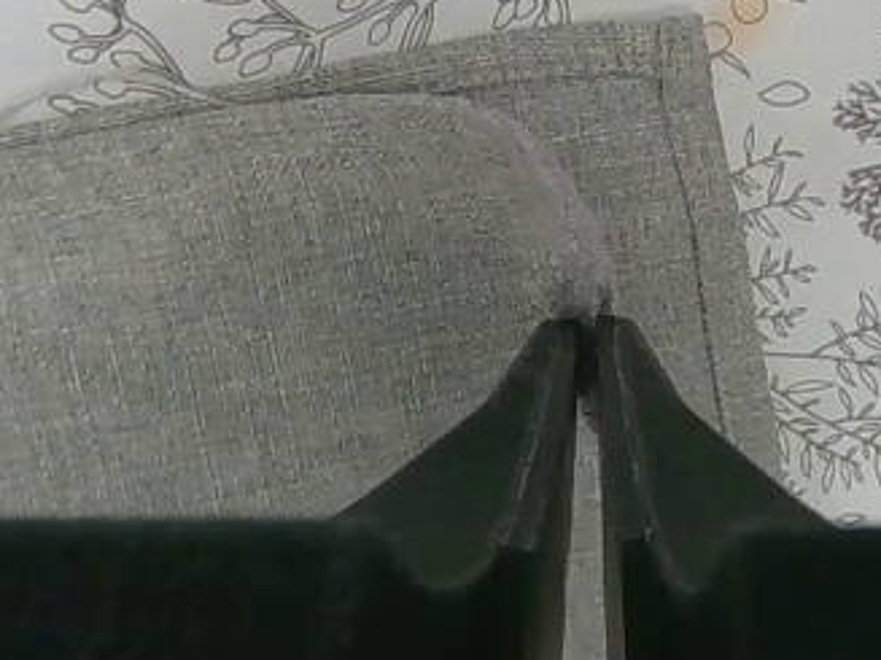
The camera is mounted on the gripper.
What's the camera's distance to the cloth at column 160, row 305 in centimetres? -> ~17.9 centimeters.
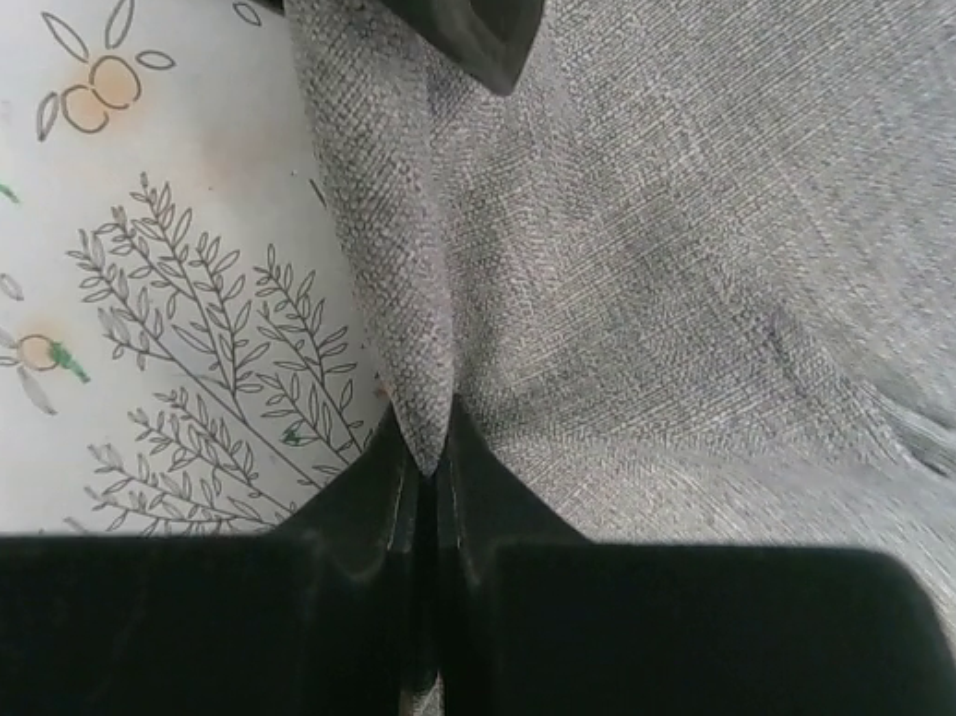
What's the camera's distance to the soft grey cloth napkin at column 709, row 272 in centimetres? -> ~14.0 centimeters.
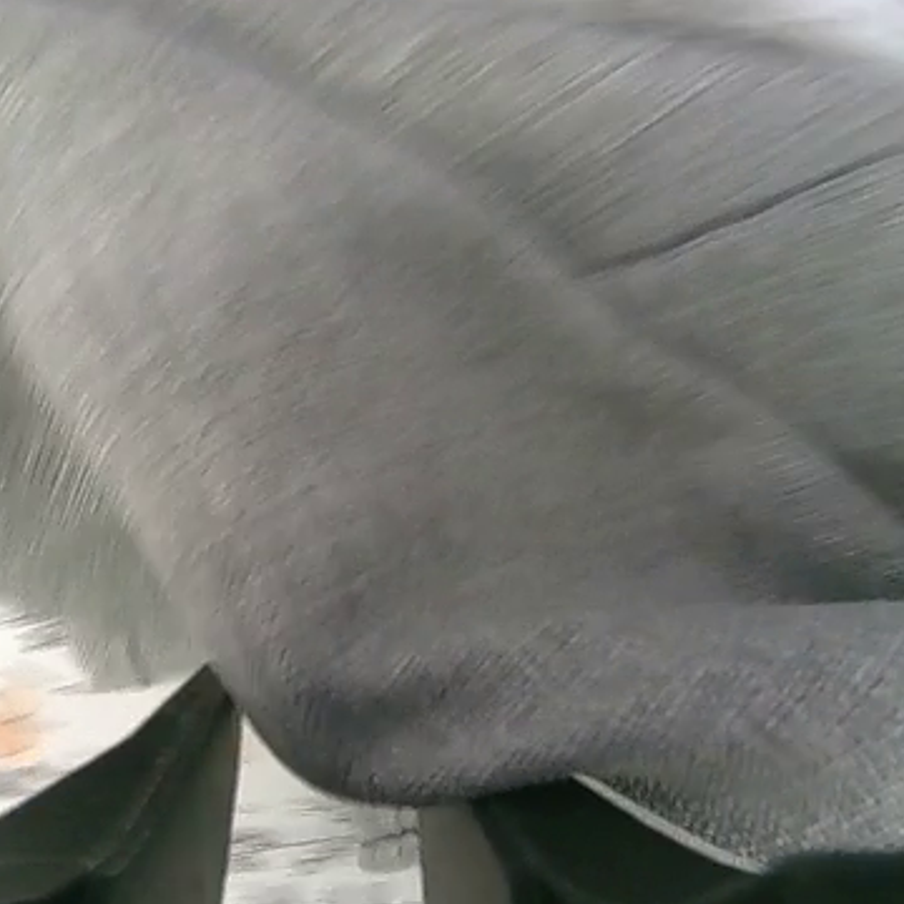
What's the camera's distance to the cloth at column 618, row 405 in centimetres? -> ~13.4 centimeters.
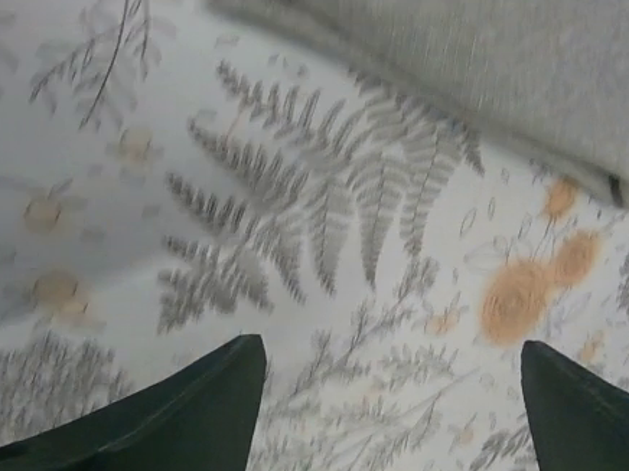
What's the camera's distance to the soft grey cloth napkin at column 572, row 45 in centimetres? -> ~20.7 centimeters.
